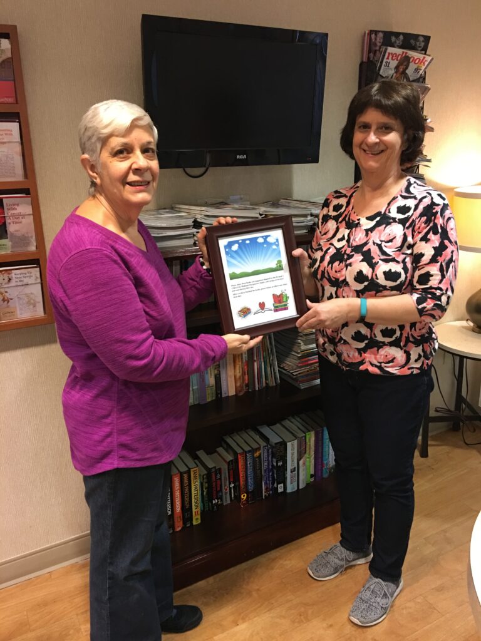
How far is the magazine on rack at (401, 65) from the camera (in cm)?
208.4
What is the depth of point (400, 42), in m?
2.06
